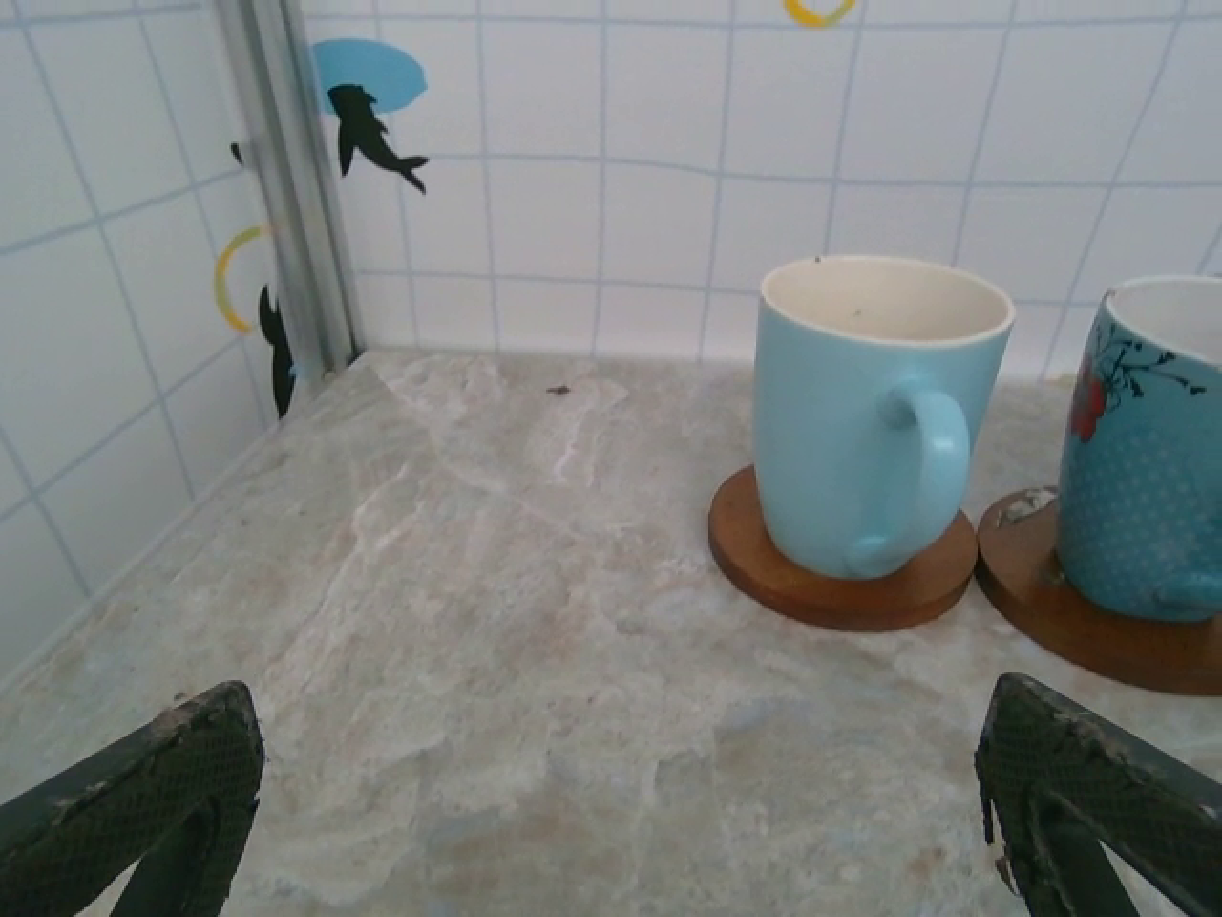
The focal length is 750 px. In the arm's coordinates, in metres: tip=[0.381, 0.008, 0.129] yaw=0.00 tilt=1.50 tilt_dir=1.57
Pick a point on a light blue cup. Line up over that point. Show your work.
Light blue cup: pixel (879, 411)
Going straight down, the gripper lands: below the picture
Offset right in the picture ≈ 0.081 m
Offset up in the picture ≈ 0.139 m
Picture right, in the arm's axes = (cos(yaw), sin(yaw)) = (cos(0.00), sin(0.00)) = (1.000, 0.000)
Picture up, in the arm's axes = (-sin(yaw), cos(yaw)) = (0.000, 1.000)
Move = offset right · picture right + offset up · picture up = 0.081 · (1.000, 0.000) + 0.139 · (0.000, 1.000) = (0.081, 0.139) m
Goal = tip + move = (0.381, 0.008) + (0.081, 0.139) = (0.462, 0.147) m
Length of the move = √(0.081² + 0.139²) = 0.161 m
Lined up to begin with (within 0.02 m)? 0.161 ≥ 0.02, so no
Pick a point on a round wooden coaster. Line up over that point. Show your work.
Round wooden coaster: pixel (837, 602)
Going straight down, the gripper lands: below the picture
Offset right in the picture ≈ 0.082 m
Offset up in the picture ≈ 0.146 m
Picture right, in the arm's axes = (cos(yaw), sin(yaw)) = (cos(0.00), sin(0.00)) = (1.000, 0.000)
Picture up, in the arm's axes = (-sin(yaw), cos(yaw)) = (0.000, 1.000)
Move = offset right · picture right + offset up · picture up = 0.082 · (1.000, 0.000) + 0.146 · (0.000, 1.000) = (0.082, 0.146) m
Goal = tip + move = (0.381, 0.008) + (0.082, 0.146) = (0.463, 0.154) m
Length of the move = √(0.082² + 0.146²) = 0.167 m
Lined up to begin with (within 0.02 m)? 0.167 ≥ 0.02, so no
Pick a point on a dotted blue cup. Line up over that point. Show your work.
Dotted blue cup: pixel (1156, 459)
Going straight down, the gripper lands: below the picture
Offset right in the picture ≈ 0.166 m
Offset up in the picture ≈ 0.131 m
Picture right, in the arm's axes = (cos(yaw), sin(yaw)) = (cos(0.00), sin(0.00)) = (1.000, 0.000)
Picture up, in the arm's axes = (-sin(yaw), cos(yaw)) = (0.000, 1.000)
Move = offset right · picture right + offset up · picture up = 0.166 · (1.000, 0.000) + 0.131 · (0.000, 1.000) = (0.166, 0.131) m
Goal = tip + move = (0.381, 0.008) + (0.166, 0.131) = (0.547, 0.139) m
Length of the move = √(0.166² + 0.131²) = 0.211 m
Lined up to begin with (within 0.02 m)? 0.211 ≥ 0.02, so no
